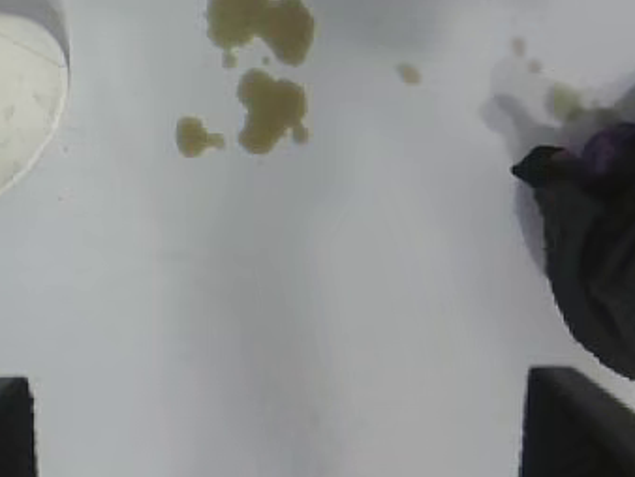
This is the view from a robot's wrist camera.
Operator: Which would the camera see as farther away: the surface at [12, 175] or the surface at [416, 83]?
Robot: The surface at [12, 175].
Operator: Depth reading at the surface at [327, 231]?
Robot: ~0.355 meters.
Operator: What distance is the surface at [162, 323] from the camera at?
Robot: ~0.394 meters.
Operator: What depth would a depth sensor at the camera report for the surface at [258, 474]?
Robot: ~0.392 meters.
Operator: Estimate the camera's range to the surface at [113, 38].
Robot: ~0.371 meters.
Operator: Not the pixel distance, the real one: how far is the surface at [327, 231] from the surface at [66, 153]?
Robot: ~0.119 meters.
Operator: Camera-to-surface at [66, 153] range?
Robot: ~0.394 meters.
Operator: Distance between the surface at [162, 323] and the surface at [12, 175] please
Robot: ~0.092 meters.
